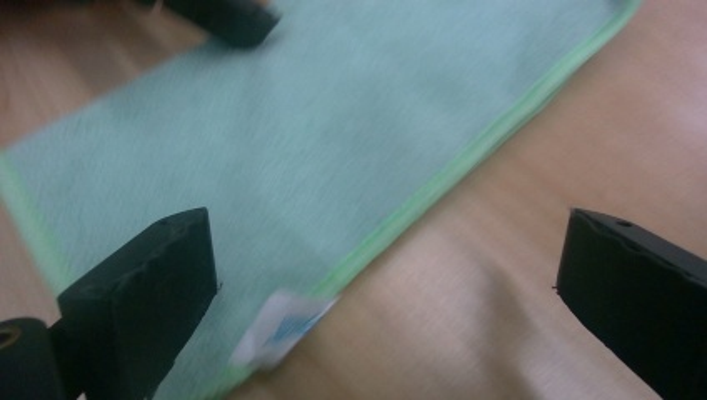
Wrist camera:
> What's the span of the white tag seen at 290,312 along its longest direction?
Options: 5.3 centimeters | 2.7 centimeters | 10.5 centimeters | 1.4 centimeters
2.7 centimeters
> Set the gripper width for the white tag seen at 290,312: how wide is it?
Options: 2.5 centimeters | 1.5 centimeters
1.5 centimeters
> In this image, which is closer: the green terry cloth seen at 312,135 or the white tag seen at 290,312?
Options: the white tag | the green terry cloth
the white tag
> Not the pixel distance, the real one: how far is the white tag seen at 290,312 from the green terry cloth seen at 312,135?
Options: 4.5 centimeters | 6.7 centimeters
6.7 centimeters
